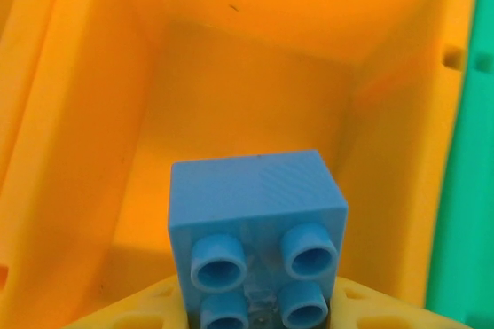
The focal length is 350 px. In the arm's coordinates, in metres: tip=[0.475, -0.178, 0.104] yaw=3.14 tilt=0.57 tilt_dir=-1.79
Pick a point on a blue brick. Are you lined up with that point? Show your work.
Blue brick: at (257, 223)
Going straight down, the gripper lands at: (260, 297)
Gap right in the image: about -0.005 m
Gap up in the image: about 0.022 m
Image right, in the arm's axes = (cos(yaw), sin(yaw)) = (cos(3.14), sin(3.14)) = (-1.000, 0.002)
Image up, in the arm's axes = (-sin(yaw), cos(yaw)) = (-0.002, -1.000)
Move = gap right * image right + gap up * image up = -0.005 * (-1.000, 0.002) + 0.022 * (-0.002, -1.000) = (0.005, -0.022) m
Goal = tip + move = (0.475, -0.178) + (0.005, -0.022) = (0.480, -0.200) m
Distance to move = sqrt(0.005^2 + (-0.022)^2) = 0.023 m
Lined up (within 0.02 m)? 0.023 >= 0.02, so no
